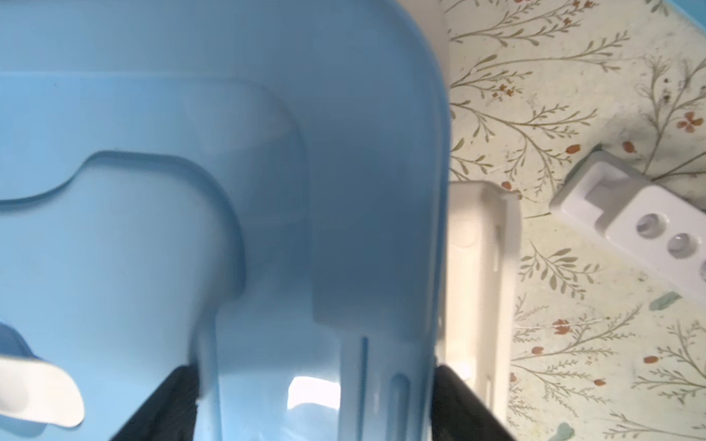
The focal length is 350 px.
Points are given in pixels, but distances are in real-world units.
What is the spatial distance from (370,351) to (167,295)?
5.6cm

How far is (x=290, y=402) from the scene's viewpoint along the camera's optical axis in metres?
0.10

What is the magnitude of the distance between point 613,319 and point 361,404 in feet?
0.86

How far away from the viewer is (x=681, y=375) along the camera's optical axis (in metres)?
0.29

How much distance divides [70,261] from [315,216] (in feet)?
0.25

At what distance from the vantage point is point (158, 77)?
0.07 metres

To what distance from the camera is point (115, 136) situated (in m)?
0.08

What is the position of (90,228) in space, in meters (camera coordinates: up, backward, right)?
(-0.002, -0.091, -0.074)

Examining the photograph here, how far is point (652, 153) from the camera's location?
24.7 centimetres

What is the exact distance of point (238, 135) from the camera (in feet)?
0.25

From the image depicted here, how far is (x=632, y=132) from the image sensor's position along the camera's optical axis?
0.24 m

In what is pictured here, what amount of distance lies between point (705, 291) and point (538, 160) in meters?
0.10

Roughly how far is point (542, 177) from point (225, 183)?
0.24m

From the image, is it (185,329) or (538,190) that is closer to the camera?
(185,329)

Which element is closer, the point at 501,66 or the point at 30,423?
the point at 30,423

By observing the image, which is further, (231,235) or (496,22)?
(496,22)

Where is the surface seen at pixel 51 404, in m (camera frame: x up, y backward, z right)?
(-0.061, -0.118, -0.107)

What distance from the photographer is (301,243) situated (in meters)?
0.09

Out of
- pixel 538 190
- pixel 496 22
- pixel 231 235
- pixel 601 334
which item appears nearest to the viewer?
pixel 231 235

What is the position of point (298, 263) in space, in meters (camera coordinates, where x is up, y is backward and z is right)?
(-0.010, -0.088, -0.014)

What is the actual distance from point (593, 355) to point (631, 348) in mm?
24

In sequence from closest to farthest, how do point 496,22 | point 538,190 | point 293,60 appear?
point 293,60
point 496,22
point 538,190

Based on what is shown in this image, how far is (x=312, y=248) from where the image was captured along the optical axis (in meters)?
0.09
